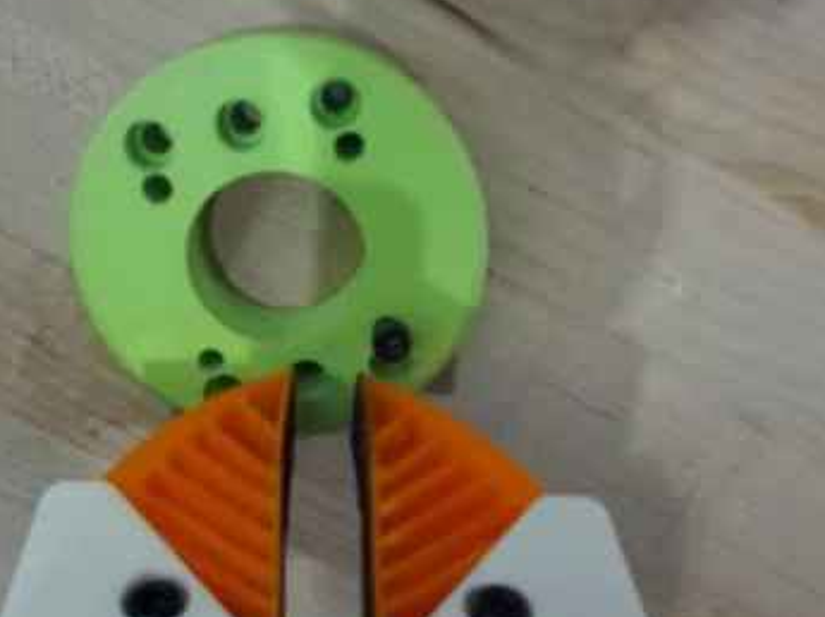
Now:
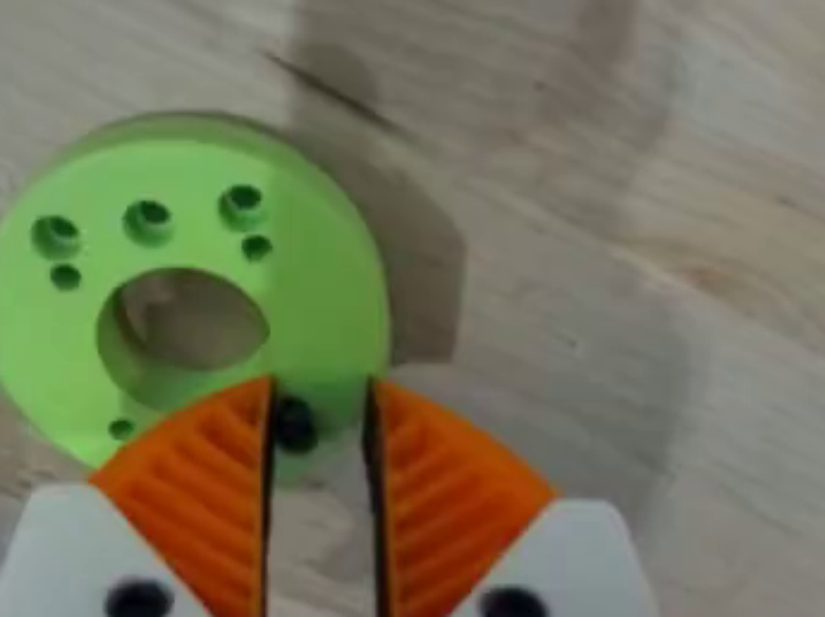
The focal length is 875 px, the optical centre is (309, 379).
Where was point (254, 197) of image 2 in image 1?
[349, 96]
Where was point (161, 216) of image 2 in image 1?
[254, 117]
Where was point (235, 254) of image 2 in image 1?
[329, 157]
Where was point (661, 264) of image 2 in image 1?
[765, 191]
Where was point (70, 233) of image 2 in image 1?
[164, 141]
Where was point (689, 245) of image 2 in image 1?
[795, 170]
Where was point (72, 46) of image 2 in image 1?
out of view
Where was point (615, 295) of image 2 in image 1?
[717, 226]
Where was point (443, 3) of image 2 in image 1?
out of view
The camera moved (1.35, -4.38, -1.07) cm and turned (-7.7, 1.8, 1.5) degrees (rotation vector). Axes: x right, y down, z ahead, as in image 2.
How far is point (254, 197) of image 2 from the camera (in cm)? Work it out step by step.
In image 1: (349, 96)
Lens distortion: small
With the camera's turn undone = (349, 96) rotated by (7.7, -1.8, -1.5) degrees = (313, -41)
Shift in y = -41 − 197 = -238 px
Pixels from centre = -41 − 379 = -420 px
Depth = (focal length × move down − pixels from centre × move ahead) ÷ shift = (875 × (-4.38) − (-420) × (-1.07)) ÷ (-238) = (-3832.5 − 449.4) ÷ (-238) = -4281.9 ÷ (-238) = 18.0 cm
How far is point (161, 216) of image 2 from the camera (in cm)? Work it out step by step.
In image 1: (254, 117)
Lens distortion: small
With the camera's turn undone = (254, 117) rotated by (7.7, -1.8, -1.5) degrees = (214, -16)
Shift in y = -16 − 216 = -232 px
Pixels from centre = -16 − 379 = -395 px
Depth = (focal length × move down − pixels from centre × move ahead) ÷ shift = (875 × (-4.38) − (-395) × (-1.07)) ÷ (-232) = (-3832.5 − 422.65) ÷ (-232) = -4255.15 ÷ (-232) = 18.3 cm
